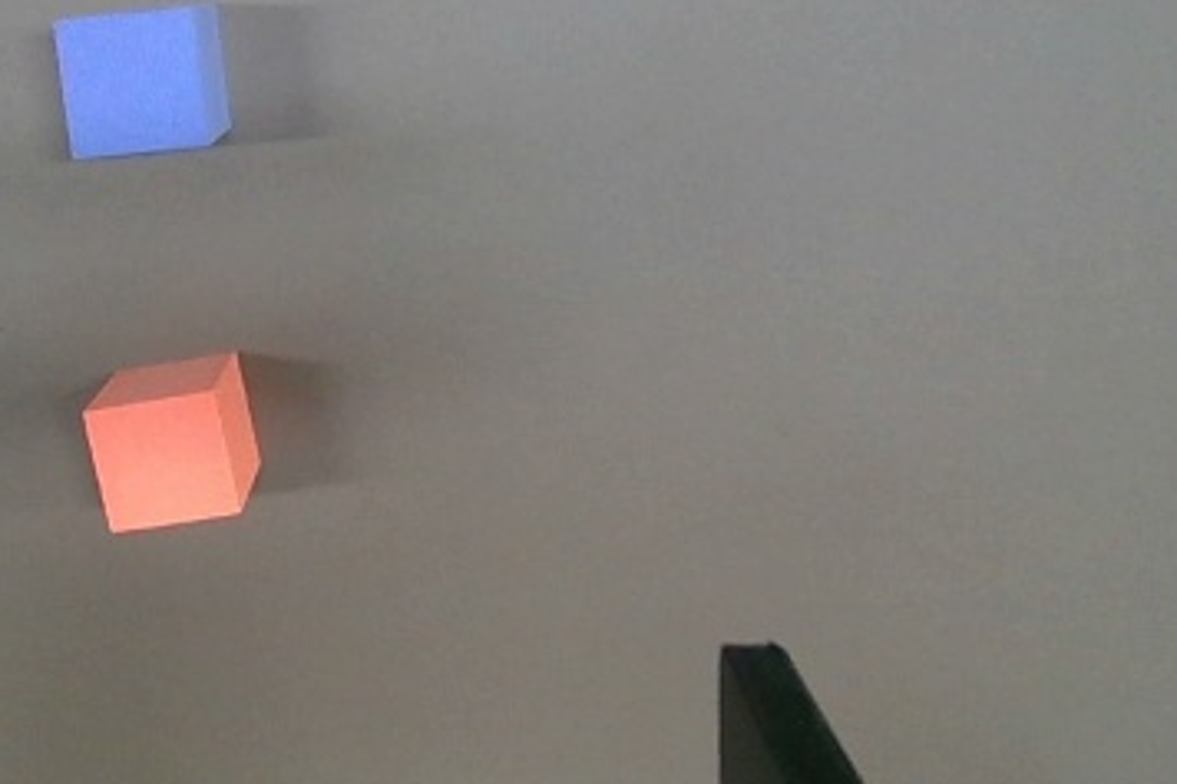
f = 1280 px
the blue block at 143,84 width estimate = 6.7cm
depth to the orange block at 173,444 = 57.6cm
